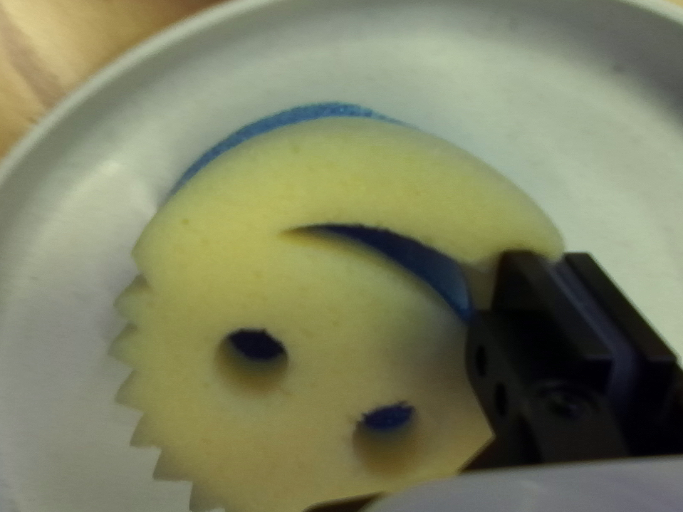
The 3D distance between the spot at column 103, row 269 and the spot at column 320, row 115 comes to 6.8 centimetres.
Along the camera's viewing axis, the spot at column 392, row 177 is 14.5 centimetres out.
The range from the camera to the white plate near column 28, row 341 is 19.5 centimetres.
The depth of the yellow smiling sponge near column 310, row 283 is 15.3 centimetres.
The distance from the spot at column 392, row 177 to the white plate near column 28, row 341 is 11.2 centimetres.
A straight line from the yellow smiling sponge near column 310, row 283 to the spot at column 378, row 46 would be 6.1 centimetres long.
The camera is separated from the spot at column 174, row 8 by 17.4 centimetres.
The spot at column 378, row 46 has a depth from the camera of 18.0 centimetres.
